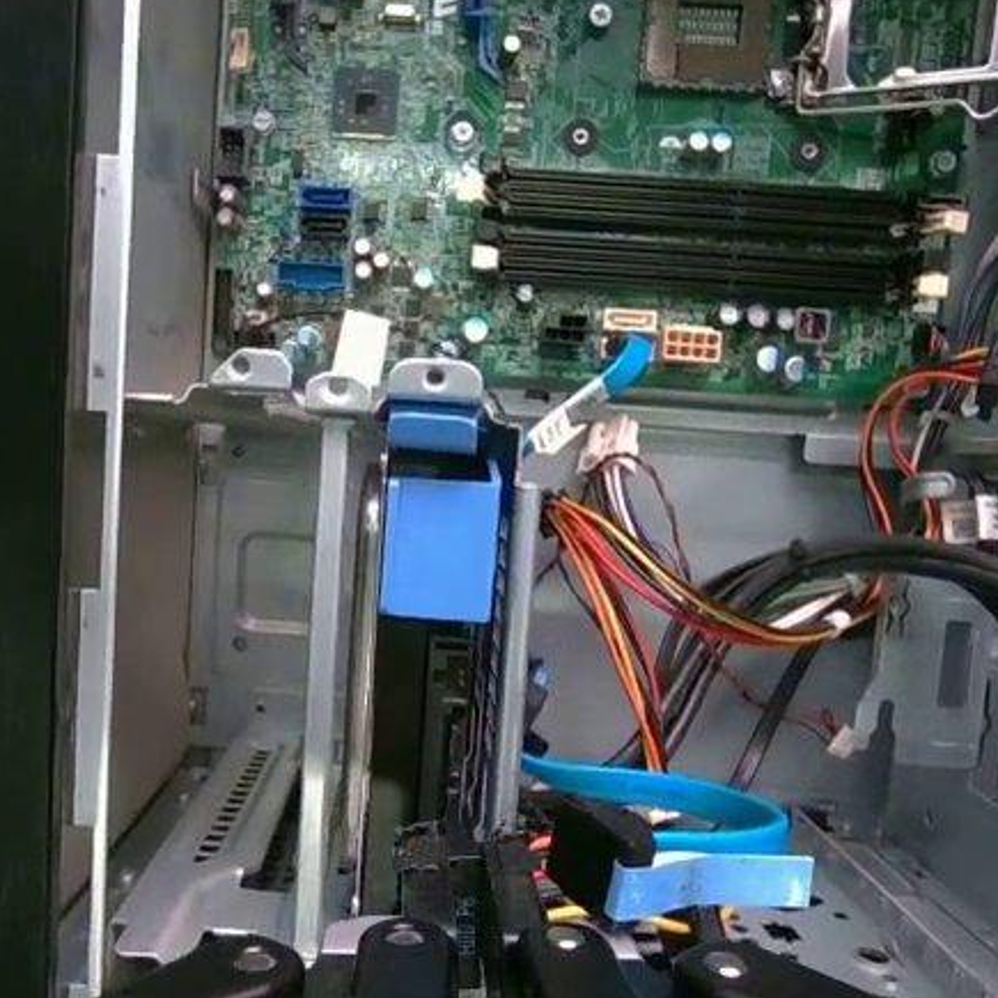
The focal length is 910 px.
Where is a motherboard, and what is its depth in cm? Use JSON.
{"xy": [535, 166], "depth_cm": 30.4}
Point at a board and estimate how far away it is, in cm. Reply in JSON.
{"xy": [294, 83], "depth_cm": 30.5}
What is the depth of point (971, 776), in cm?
27.6
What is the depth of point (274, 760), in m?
0.305
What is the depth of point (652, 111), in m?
0.302
